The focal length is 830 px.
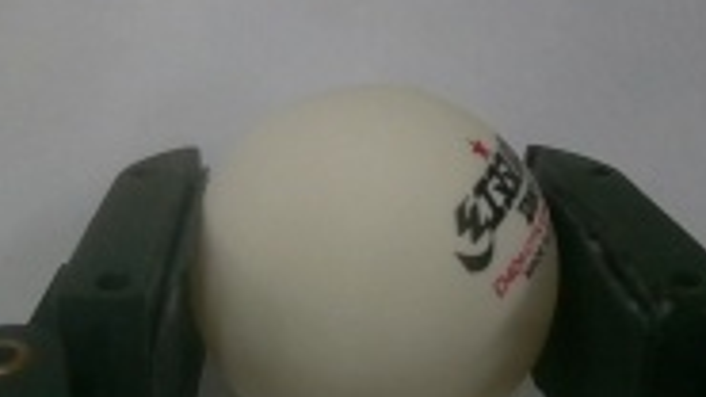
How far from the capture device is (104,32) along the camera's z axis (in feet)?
0.428

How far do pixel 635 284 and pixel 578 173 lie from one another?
0.065ft

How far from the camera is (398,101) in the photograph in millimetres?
72

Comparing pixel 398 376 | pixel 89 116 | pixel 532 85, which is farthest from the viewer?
pixel 532 85

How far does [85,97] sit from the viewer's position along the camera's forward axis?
12.4 cm

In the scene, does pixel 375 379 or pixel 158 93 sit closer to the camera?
pixel 375 379

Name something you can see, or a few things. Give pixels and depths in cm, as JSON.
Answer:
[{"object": "printed ping-pong ball", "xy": [372, 265], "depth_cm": 6.4}]

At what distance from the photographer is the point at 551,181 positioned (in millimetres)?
87

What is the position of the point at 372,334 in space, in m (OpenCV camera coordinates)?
(0.001, 0.010, 0.065)

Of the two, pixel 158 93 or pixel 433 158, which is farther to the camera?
pixel 158 93

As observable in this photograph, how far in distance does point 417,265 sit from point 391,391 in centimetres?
1.1

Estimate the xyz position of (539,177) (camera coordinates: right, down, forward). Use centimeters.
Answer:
(2.0, -0.2, 8.9)

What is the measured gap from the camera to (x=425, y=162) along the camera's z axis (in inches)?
2.62

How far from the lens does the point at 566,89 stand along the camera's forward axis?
0.474 ft

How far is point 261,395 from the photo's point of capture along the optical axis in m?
0.075

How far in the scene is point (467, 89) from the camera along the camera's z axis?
0.140 meters

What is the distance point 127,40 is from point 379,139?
0.253 ft
